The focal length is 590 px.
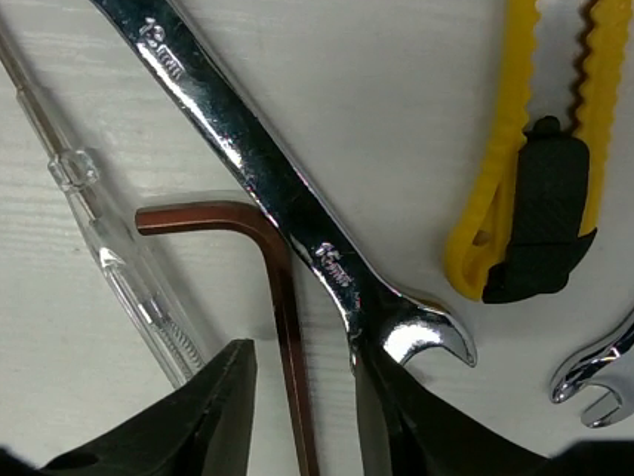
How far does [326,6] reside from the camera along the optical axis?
0.12 m

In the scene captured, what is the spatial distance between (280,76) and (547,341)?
0.316ft

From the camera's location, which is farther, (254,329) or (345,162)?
(254,329)

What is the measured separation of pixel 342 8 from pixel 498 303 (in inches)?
3.15

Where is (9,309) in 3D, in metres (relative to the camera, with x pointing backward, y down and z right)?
(-0.151, 0.019, -0.082)

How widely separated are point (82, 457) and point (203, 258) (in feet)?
0.24

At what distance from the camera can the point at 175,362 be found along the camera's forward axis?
6.23 inches

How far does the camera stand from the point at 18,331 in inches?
6.10

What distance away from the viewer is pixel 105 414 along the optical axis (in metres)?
0.17

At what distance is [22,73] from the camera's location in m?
0.12

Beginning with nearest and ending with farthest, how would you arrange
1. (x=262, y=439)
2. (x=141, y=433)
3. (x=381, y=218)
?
(x=141, y=433)
(x=381, y=218)
(x=262, y=439)

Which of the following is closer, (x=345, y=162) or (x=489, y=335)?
(x=345, y=162)

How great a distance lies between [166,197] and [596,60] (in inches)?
3.74

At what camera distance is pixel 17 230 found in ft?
0.46

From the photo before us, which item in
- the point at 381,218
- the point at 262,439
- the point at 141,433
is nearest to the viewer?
the point at 141,433

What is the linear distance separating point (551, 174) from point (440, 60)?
33mm

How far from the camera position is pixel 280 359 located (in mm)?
158

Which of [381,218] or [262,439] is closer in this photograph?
[381,218]

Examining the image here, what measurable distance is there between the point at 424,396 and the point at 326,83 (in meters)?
0.07

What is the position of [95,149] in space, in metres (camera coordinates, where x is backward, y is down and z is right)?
(-0.131, -0.020, -0.050)

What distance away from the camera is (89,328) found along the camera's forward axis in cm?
15.4

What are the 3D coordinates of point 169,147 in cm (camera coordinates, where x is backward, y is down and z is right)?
(-13.1, -2.0, -3.3)

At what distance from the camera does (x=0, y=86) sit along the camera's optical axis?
0.410ft
